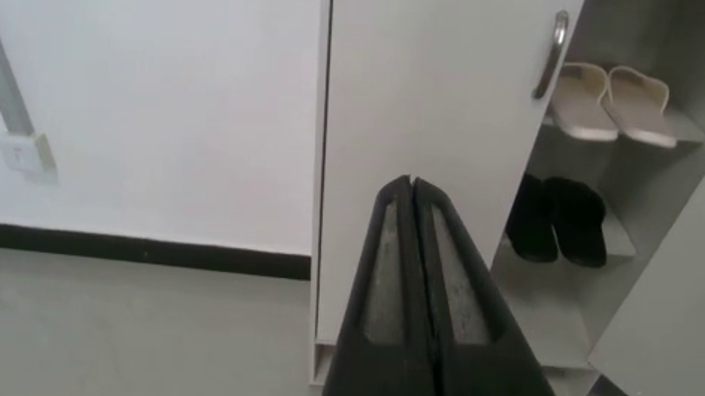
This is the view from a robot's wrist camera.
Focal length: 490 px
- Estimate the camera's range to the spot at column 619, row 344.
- 29.2 in.
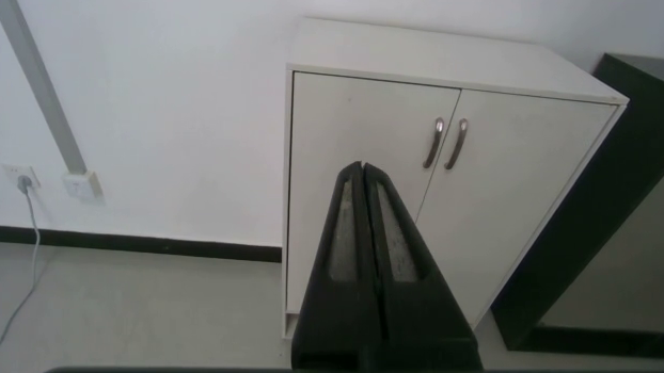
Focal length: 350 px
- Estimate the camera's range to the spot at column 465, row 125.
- 20.8 in.
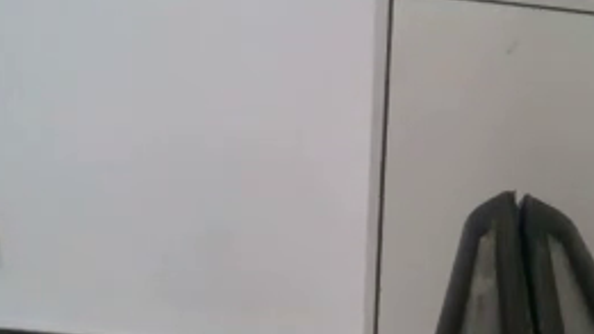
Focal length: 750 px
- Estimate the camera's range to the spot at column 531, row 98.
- 20.5 in.
